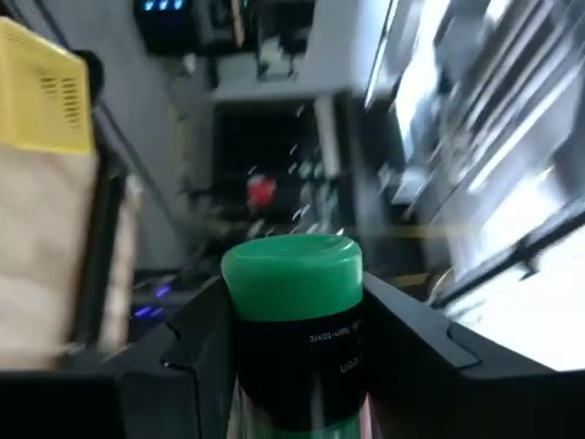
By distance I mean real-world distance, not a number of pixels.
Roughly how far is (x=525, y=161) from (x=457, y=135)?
93.7cm

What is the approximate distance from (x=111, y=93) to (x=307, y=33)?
2.497m

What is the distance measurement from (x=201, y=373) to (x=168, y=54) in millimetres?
4008

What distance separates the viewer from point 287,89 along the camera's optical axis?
4.986 metres

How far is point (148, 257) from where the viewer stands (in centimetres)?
327.2

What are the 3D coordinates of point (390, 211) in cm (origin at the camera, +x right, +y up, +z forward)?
(119.6, 9.6, 496.4)

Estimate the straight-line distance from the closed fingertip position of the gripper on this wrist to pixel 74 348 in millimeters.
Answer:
495

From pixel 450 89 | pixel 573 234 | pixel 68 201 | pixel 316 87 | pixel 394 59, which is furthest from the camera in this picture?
pixel 316 87

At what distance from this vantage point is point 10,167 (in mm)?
405

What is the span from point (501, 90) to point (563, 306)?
5.568 ft

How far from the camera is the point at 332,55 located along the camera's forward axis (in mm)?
4685

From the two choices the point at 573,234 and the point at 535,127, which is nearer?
the point at 573,234

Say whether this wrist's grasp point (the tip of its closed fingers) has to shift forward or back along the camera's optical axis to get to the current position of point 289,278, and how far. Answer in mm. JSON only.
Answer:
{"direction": "back", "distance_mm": 29}

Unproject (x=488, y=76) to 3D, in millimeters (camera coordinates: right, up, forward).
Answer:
(1605, 1181, 3370)

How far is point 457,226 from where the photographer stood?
13.680 ft

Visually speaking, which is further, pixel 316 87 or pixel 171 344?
pixel 316 87

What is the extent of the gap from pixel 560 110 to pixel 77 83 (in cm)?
309.2

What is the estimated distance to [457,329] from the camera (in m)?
0.074

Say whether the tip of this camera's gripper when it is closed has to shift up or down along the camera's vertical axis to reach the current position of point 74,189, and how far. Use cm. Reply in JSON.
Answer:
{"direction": "up", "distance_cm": 6.3}

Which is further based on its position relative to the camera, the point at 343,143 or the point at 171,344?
the point at 343,143

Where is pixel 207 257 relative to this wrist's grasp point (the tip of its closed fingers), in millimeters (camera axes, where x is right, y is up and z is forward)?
(-1023, -440, 4562)

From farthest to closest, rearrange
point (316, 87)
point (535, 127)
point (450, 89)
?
point (316, 87)
point (450, 89)
point (535, 127)

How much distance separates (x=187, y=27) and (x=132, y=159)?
1.310 meters

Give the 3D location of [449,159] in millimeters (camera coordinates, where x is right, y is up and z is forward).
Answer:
(1580, 612, 4130)

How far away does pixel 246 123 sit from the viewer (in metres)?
5.081

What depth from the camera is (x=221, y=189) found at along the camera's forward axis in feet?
15.757

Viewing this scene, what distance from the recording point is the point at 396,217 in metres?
4.957
